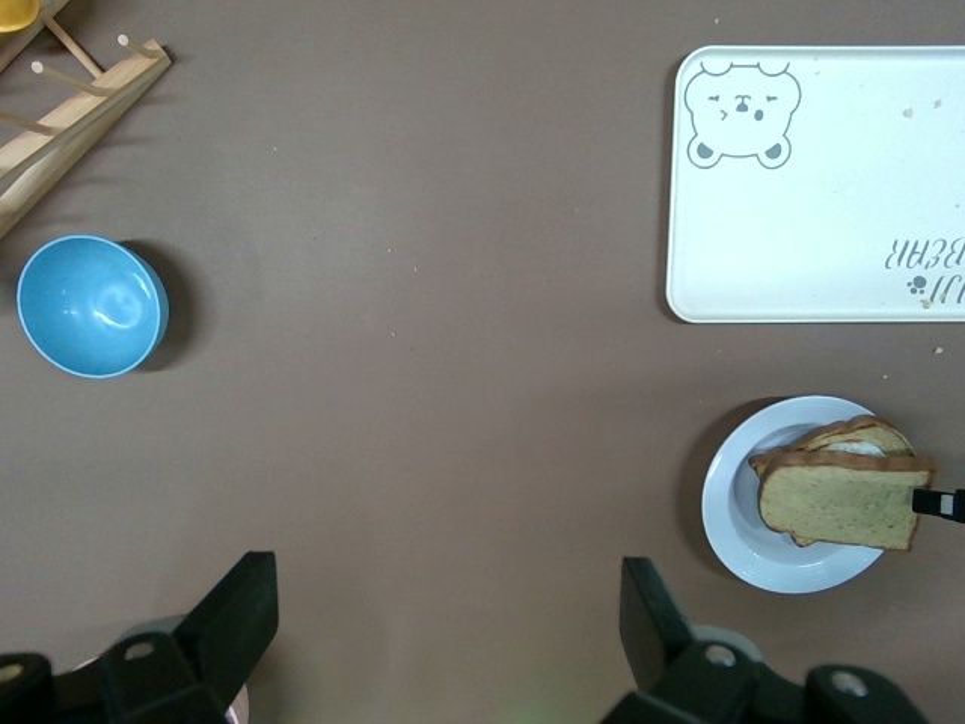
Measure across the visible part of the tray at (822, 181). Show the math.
True size ≈ 27.0 cm
Edge pixels: (814, 47), (814, 322)
Size in the image = 322 - 47 = 275 px
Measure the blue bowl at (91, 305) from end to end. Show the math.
True size ≈ 13.4 cm
Edge pixels: (46, 356), (135, 254)
Size in the image = sqrt((135 - 46)^2 + (356 - 254)^2) = 135 px
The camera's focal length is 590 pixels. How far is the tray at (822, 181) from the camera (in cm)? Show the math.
Depth = focal length * true size / size in the image = 590 * 27.0 / 275 = 57.9 cm
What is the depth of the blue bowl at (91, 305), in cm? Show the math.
Depth = focal length * true size / size in the image = 590 * 13.4 / 135 = 58.6 cm
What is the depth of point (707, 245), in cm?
59.6
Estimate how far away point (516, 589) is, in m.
0.656
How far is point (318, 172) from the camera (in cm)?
57.8
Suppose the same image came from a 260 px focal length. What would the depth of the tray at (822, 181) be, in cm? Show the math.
Depth = focal length * true size / size in the image = 260 * 27.0 / 275 = 25.5 cm
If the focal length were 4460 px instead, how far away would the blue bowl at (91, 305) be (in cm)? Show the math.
Depth = focal length * true size / size in the image = 4460 * 13.4 / 135 = 442.7 cm
